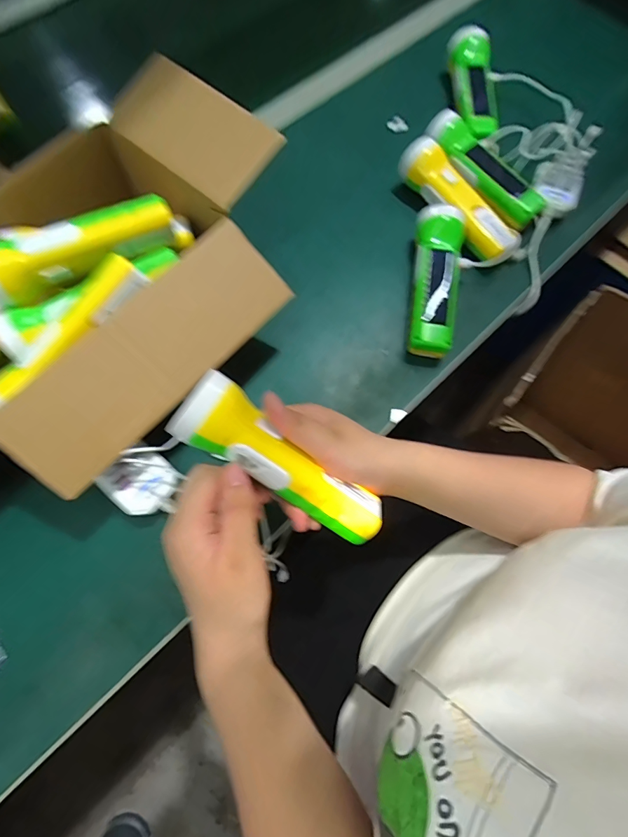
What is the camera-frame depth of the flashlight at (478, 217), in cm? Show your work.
Edges: (407, 149), (510, 256)
True span across the view ≈ 17.6 cm
Span in the image = √((510 − 407)² + (256 − 149)²) = 149 px
Focal length ≈ 400 px
Depth = focal length × true span / span in the image = 400 × 17.6 / 149 = 47.2 cm
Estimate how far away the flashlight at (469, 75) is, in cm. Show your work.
Edges: (468, 25), (480, 139)
True span across the view ≈ 15.2 cm
Span in the image = √((480 − 468)² + (139 − 25)²) = 115 px
Depth = focal length × true span / span in the image = 400 × 15.2 / 115 = 52.9 cm
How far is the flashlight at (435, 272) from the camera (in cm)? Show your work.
Edges: (442, 203), (430, 358)
True span across the view ≈ 17.4 cm
Span in the image = √((442 − 430)² + (358 − 203)²) = 155 px
Depth = focal length × true span / span in the image = 400 × 17.4 / 155 = 44.9 cm
